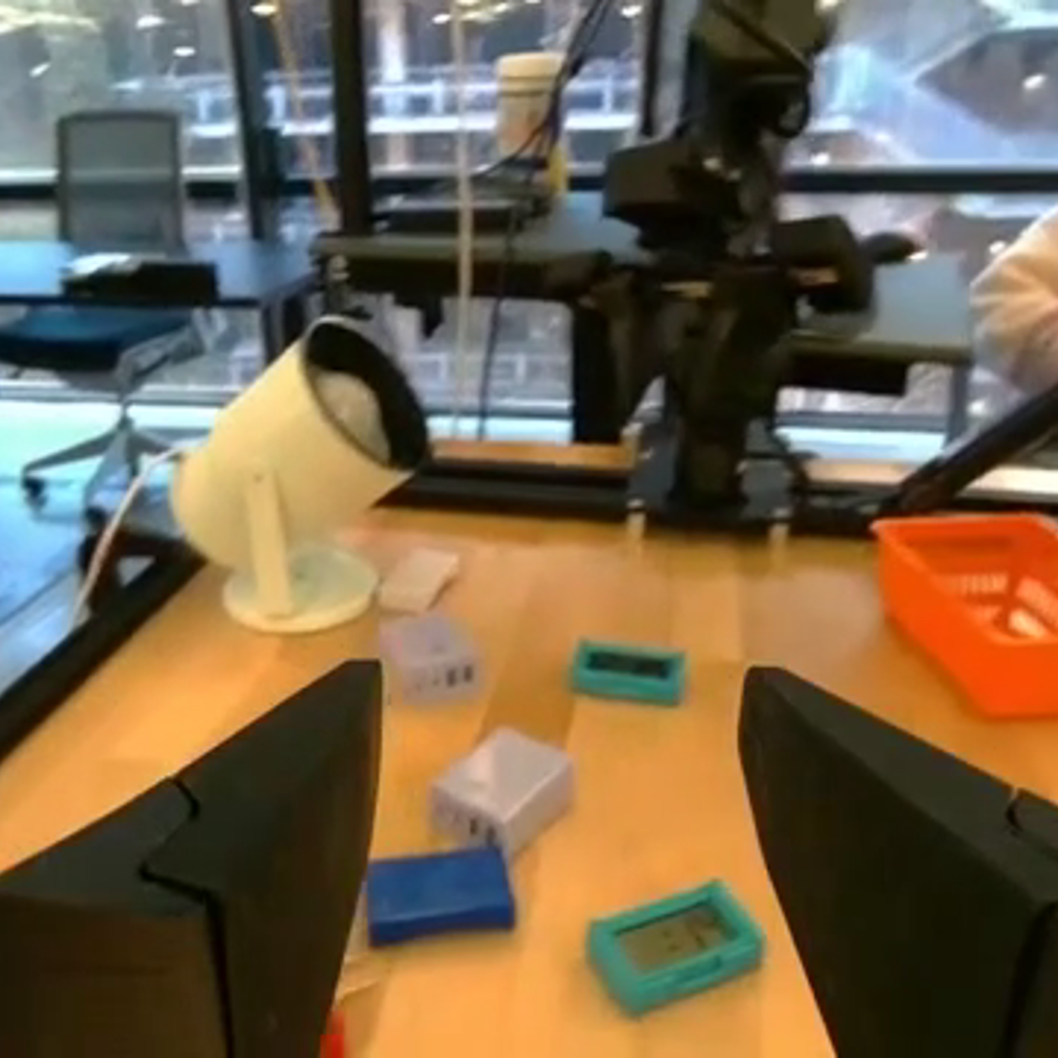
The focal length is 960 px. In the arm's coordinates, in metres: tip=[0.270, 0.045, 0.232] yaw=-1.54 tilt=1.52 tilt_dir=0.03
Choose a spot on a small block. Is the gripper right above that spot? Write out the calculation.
Small block: pixel (433, 894)
Where the gripper would land: below the image
Error right in the image: about -0.027 m
Error up in the image: about 0.208 m
Image right, in the arm's axes = (cos(yaw), sin(yaw)) = (cos(-1.54), sin(-1.54)) = (0.031, -1.000)
Image up, in the arm's axes = (-sin(yaw), cos(yaw)) = (1.000, 0.031)
Move = error right * image right + error up * image up = -0.027 * (0.031, -1.000) + 0.208 * (1.000, 0.031) = (0.207, 0.033) m
Target = tip + move = (0.270, 0.045) + (0.207, 0.033) = (0.477, 0.078) m
Length of the move = sqrt(0.207^2 + 0.033^2) = 0.210 m
Lined up (within 0.02 m)? 0.210 >= 0.02, so no
